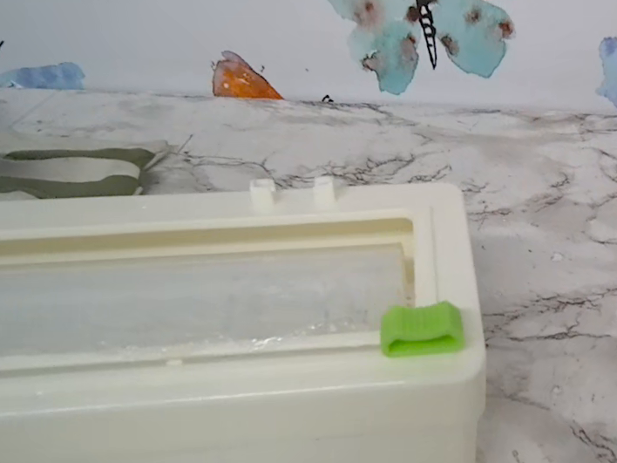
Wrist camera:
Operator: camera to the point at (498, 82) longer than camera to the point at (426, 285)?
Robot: yes
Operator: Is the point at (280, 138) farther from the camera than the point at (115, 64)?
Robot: no
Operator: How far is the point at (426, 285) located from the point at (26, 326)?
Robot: about 4.5 inches
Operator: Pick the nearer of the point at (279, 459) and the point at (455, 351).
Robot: the point at (455, 351)
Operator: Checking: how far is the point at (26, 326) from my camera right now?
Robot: about 7.9 inches
